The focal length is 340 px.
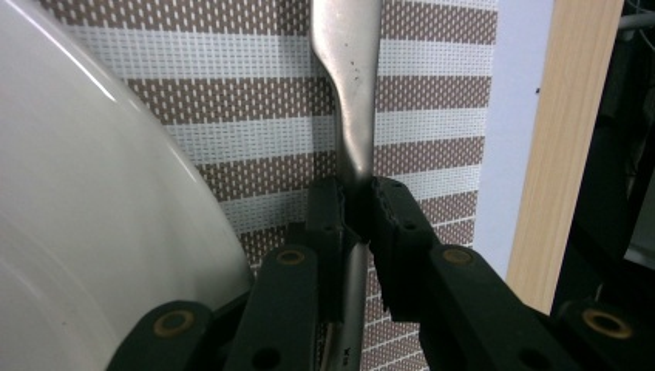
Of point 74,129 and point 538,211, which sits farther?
point 538,211

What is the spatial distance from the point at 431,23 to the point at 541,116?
4.35 inches

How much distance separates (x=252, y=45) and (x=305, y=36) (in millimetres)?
15

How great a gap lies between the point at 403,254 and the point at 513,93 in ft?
0.331

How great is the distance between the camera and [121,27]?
7.6 centimetres

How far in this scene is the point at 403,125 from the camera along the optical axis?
0.117m

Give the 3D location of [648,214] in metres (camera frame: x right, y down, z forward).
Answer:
(0.983, 0.089, 1.021)

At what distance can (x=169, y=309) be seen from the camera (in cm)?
6.3

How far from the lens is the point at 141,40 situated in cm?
7.9

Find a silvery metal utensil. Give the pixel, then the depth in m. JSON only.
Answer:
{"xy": [349, 85], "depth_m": 0.081}

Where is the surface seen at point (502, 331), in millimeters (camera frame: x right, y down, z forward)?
(27, 22, 51)

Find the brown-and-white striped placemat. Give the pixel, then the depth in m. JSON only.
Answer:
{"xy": [255, 99], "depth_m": 0.093}

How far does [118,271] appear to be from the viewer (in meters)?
0.063

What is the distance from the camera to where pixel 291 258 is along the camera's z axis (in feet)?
0.223

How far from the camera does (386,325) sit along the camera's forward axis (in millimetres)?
139

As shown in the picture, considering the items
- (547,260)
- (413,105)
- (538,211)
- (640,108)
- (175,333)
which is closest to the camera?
(175,333)

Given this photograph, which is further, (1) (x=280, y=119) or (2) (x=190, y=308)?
(1) (x=280, y=119)

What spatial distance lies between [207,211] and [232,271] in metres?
0.013

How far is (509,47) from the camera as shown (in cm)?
12.8
